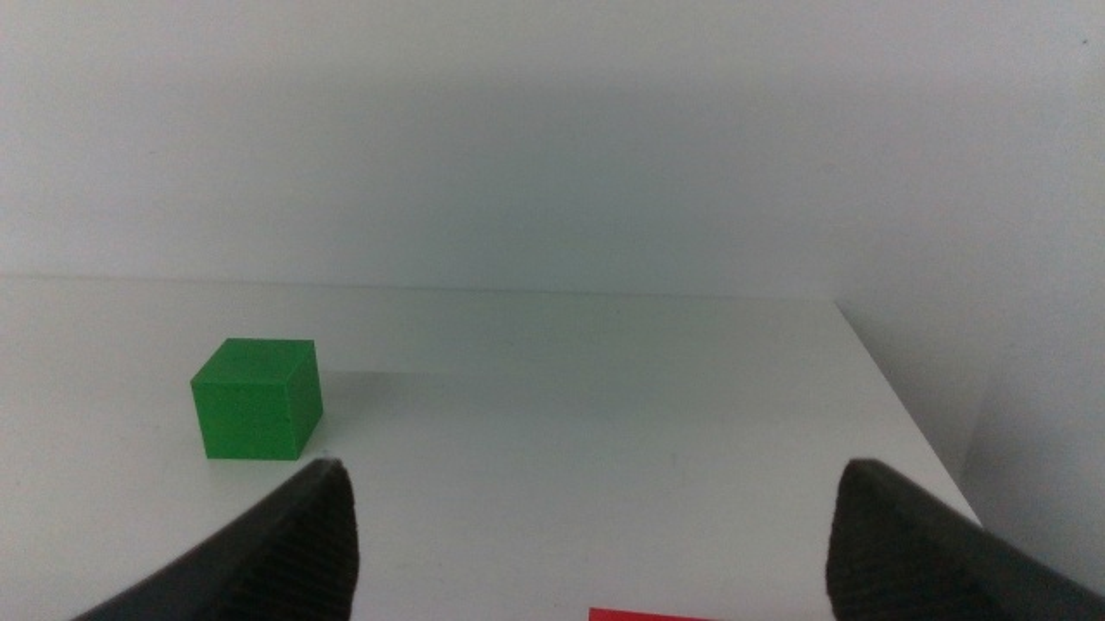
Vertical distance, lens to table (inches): 10
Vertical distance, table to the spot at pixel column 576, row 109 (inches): 6
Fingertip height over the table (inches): 7
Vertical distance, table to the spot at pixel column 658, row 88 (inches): 7
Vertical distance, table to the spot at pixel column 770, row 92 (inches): 7
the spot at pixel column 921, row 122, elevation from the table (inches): 6
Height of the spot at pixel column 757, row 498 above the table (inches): 0
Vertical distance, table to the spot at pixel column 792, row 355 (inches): 0
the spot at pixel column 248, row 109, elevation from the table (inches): 6
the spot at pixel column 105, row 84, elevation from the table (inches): 6
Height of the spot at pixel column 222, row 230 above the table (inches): 2
